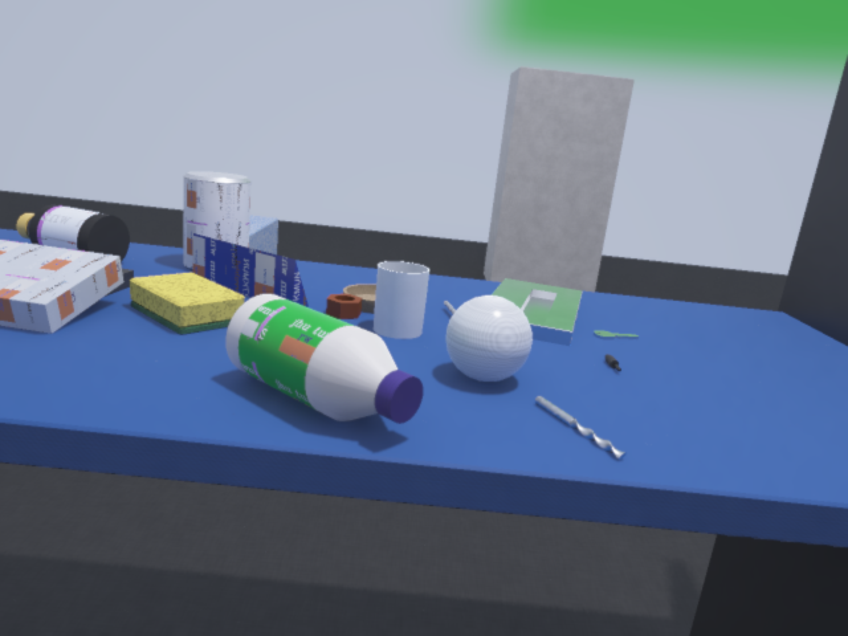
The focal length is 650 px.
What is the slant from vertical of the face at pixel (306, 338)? around 48°
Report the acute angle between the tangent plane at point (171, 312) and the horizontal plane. around 90°
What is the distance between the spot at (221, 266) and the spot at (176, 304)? around 154 millimeters
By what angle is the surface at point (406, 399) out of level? around 90°
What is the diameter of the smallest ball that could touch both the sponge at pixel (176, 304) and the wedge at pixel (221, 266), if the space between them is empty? around 49 millimeters
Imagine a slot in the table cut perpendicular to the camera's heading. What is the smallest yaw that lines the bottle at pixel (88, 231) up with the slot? around 20°
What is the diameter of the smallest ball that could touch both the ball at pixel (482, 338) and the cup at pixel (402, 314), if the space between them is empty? around 68 millimeters
